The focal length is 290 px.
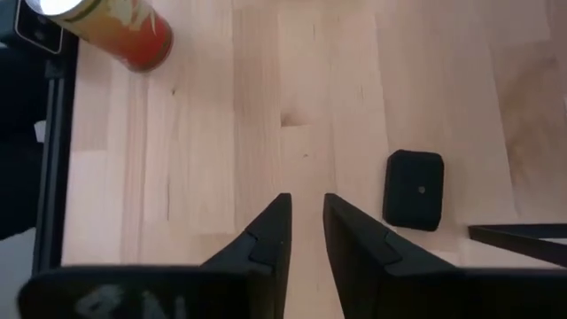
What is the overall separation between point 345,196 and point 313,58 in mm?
136

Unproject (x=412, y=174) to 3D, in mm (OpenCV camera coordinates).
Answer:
(104, 12, 226)

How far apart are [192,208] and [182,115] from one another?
95 millimetres

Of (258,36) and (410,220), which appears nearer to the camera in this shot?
(410,220)

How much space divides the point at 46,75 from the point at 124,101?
104 millimetres

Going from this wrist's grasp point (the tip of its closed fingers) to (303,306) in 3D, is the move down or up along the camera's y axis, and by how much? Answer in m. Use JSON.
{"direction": "down", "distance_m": 0.109}

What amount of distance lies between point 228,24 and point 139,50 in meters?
0.093

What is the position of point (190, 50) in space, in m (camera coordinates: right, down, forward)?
(-0.098, -0.115, 0.299)

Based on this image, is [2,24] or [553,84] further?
[2,24]

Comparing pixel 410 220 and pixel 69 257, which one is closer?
pixel 410 220

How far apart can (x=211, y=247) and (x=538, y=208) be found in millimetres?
281

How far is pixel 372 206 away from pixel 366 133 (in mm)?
66

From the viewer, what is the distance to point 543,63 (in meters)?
0.242

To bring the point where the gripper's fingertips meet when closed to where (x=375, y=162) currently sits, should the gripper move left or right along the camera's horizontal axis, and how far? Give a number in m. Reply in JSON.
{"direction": "right", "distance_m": 0.072}

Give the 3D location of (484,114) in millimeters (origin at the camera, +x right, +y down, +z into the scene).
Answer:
(175, -39, 244)

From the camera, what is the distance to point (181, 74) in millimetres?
297

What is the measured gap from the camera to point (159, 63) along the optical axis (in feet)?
0.996

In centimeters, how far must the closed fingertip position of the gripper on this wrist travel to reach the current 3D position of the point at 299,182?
15.2

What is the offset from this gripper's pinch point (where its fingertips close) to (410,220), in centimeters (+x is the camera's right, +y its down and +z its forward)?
(9.0, 2.9, 11.2)

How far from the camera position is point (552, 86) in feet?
0.782

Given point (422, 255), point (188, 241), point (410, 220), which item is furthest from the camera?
point (188, 241)

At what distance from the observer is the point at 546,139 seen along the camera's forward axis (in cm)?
23.4

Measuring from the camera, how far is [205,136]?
28.3 cm

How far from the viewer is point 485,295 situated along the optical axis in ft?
0.111

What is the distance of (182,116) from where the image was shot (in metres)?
0.290

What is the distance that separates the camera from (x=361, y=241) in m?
0.069

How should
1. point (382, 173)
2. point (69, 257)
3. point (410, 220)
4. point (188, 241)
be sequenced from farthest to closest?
1. point (69, 257)
2. point (188, 241)
3. point (382, 173)
4. point (410, 220)
